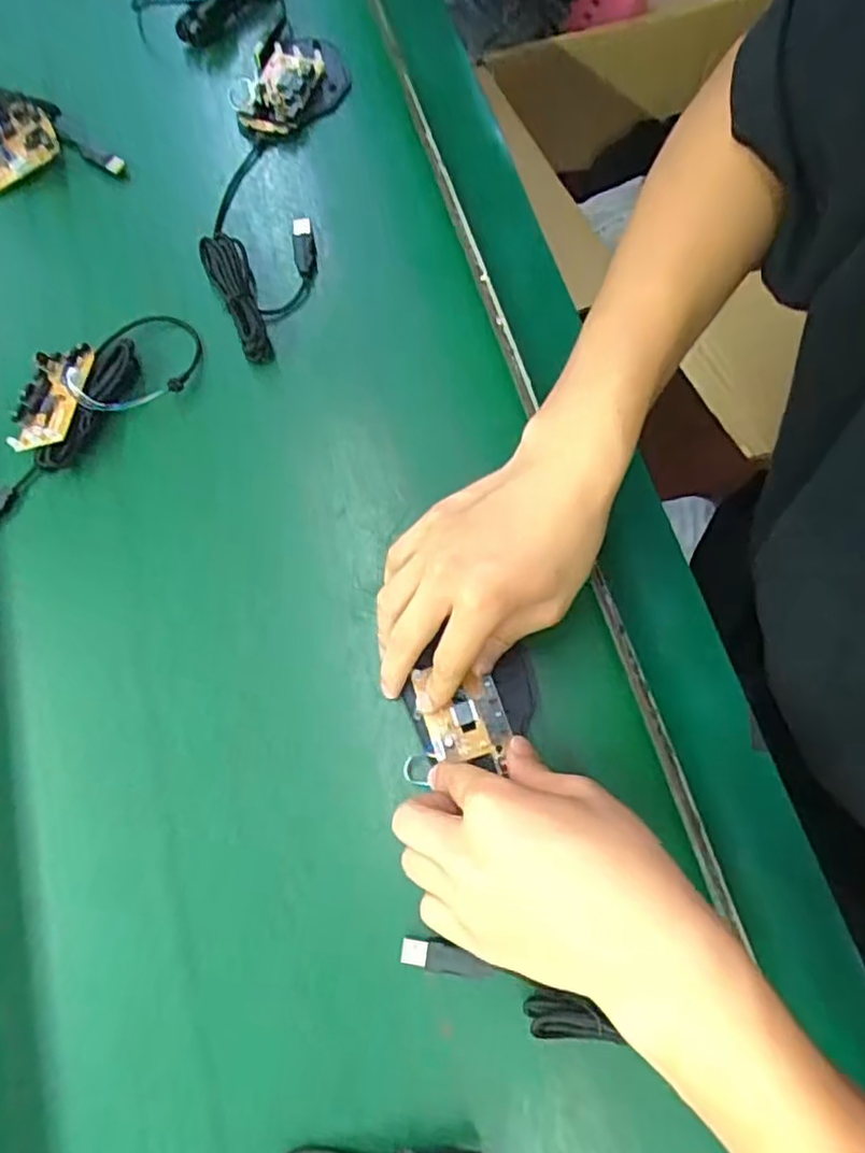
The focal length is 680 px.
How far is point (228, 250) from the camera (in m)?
0.499
